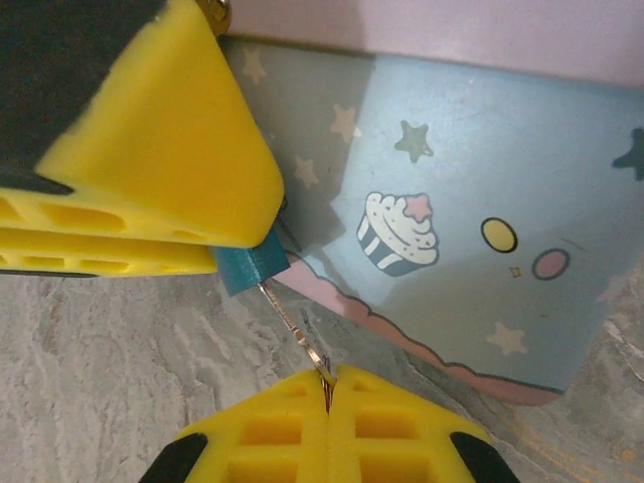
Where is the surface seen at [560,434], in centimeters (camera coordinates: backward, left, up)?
(-11.1, -6.8, -5.5)

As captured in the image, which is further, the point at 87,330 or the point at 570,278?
the point at 87,330

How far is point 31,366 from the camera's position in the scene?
0.561 feet

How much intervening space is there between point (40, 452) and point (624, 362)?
20.4cm

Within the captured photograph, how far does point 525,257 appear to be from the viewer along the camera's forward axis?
2.73 inches

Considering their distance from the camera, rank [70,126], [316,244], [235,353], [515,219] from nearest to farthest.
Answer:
[70,126] < [515,219] < [316,244] < [235,353]

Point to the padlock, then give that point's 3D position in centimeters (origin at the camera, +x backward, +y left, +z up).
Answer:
[250,268], at (-8.5, 1.6, -0.6)

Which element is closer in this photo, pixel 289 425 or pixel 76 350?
pixel 289 425

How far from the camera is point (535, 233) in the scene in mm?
67

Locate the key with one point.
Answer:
(292, 327)

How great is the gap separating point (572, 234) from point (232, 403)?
12.1cm

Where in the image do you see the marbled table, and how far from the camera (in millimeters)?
(121, 382), 156 millimeters

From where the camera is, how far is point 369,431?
2.87 inches

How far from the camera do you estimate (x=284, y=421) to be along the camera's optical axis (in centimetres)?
7.2

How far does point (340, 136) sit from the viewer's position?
0.258 ft

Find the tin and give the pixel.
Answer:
[483,181]

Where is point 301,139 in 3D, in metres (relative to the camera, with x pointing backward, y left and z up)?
(-0.084, 0.005, 0.022)

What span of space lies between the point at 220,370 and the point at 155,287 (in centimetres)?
5.9

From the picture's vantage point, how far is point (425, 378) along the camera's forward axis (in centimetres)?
13.0

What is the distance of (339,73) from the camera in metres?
0.07

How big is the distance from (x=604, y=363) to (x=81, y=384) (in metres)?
0.19
